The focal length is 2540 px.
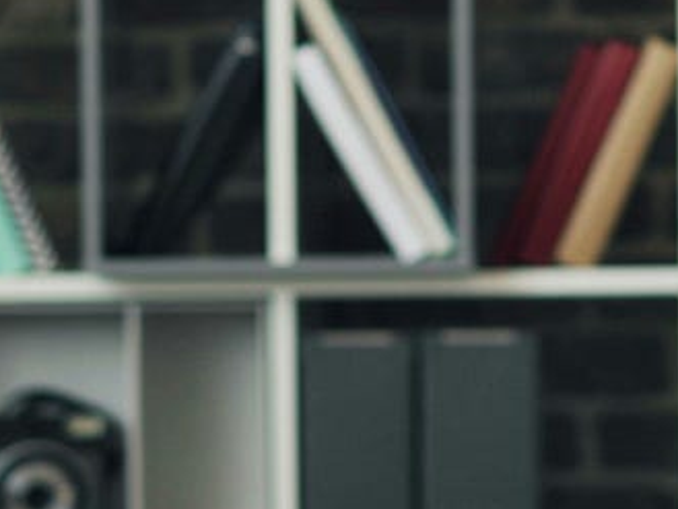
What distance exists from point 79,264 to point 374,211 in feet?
1.89

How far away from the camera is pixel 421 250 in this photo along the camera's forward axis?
2.66m

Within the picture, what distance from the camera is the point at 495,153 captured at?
10.0ft

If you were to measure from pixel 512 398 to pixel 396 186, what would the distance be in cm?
25

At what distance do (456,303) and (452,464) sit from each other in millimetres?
443

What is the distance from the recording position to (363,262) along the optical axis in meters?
2.64

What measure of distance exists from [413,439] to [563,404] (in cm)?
43

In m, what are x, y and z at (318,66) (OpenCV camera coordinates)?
(-0.02, -0.20, 2.67)

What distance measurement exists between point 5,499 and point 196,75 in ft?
2.08

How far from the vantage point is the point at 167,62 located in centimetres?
311

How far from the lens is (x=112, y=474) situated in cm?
280

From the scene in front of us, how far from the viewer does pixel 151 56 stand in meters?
3.11

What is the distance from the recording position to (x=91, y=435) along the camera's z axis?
9.03 ft

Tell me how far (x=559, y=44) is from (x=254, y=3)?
373mm

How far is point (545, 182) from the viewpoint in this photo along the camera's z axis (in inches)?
108

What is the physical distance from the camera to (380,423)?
2653mm

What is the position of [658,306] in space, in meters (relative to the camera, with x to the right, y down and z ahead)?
(0.38, 0.06, 3.03)

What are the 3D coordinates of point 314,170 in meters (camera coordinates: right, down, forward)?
(-0.03, -0.10, 3.04)
